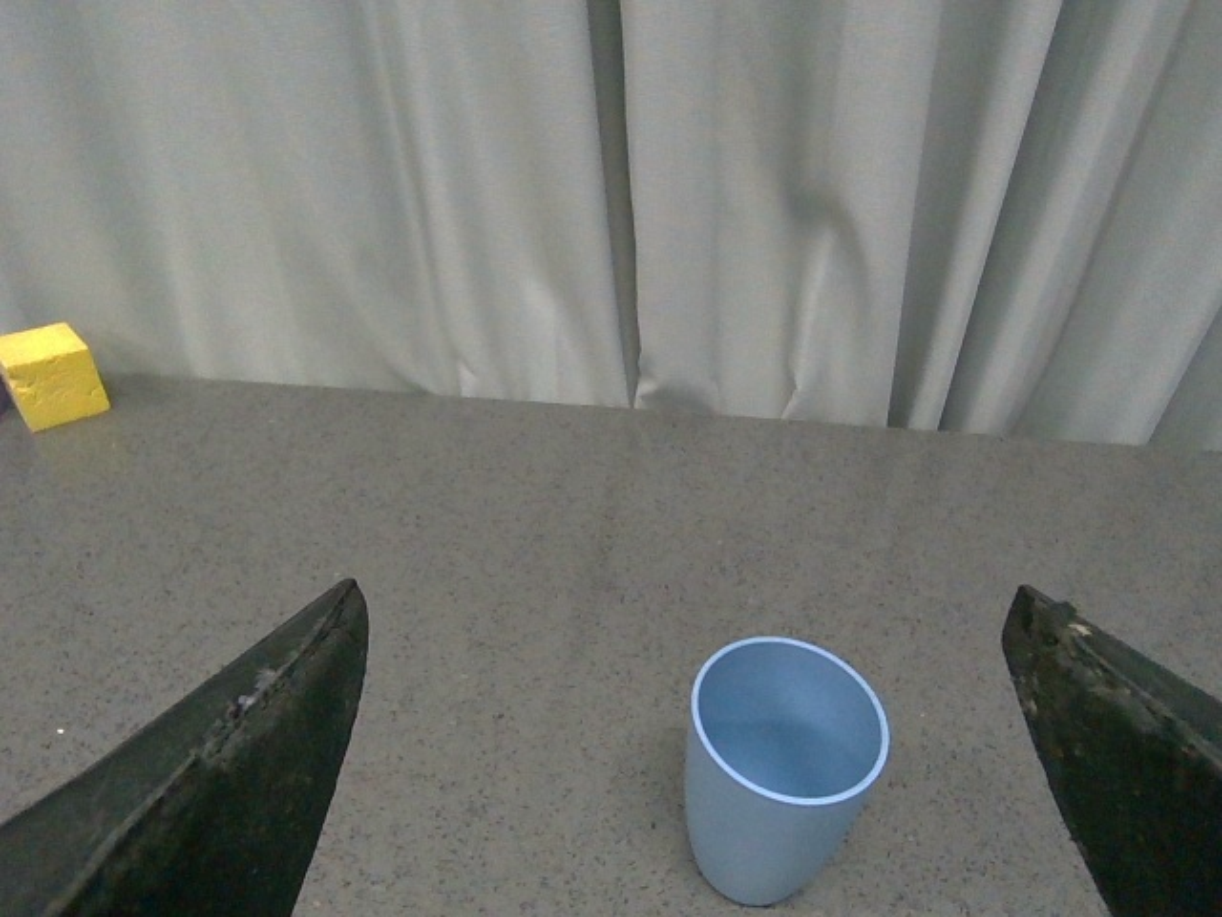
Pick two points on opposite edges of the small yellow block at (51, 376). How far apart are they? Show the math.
Real span ~ 8.3 cm
Edge pixels: (37, 328), (65, 423)
Apparent span = sqrt((65 - 37)**2 + (423 - 328)**2) = 99 px
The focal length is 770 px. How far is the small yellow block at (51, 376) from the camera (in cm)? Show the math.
Depth = focal length * real span / apparent span = 770 * 8.3 / 99 = 64.6 cm
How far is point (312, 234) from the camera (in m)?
0.62
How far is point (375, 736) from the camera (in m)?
0.40
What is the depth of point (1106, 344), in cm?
67.4
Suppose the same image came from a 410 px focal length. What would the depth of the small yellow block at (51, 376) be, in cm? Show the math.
Depth = focal length * real span / apparent span = 410 * 8.3 / 99 = 34.4 cm
